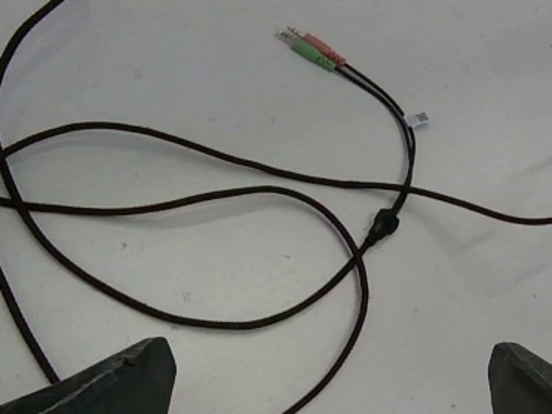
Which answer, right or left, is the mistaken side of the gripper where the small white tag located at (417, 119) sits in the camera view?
Left
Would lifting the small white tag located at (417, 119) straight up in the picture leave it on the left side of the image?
No
